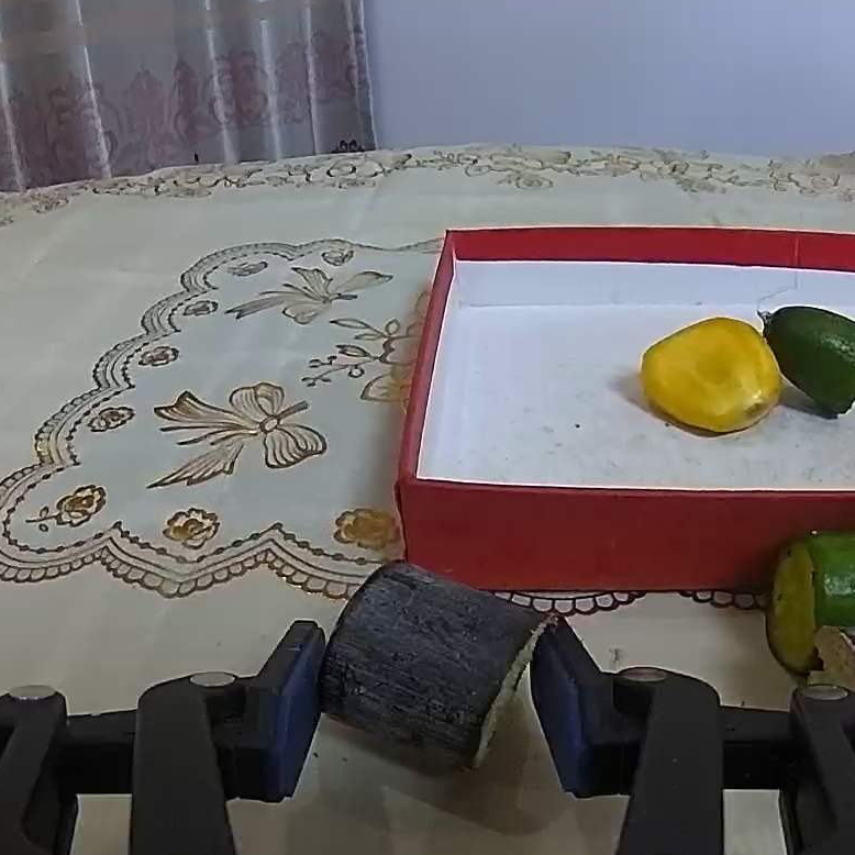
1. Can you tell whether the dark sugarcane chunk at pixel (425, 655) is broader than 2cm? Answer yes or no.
Yes.
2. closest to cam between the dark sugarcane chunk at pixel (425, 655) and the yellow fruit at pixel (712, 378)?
dark sugarcane chunk
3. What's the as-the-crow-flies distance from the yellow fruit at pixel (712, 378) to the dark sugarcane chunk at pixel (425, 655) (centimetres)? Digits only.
16.0
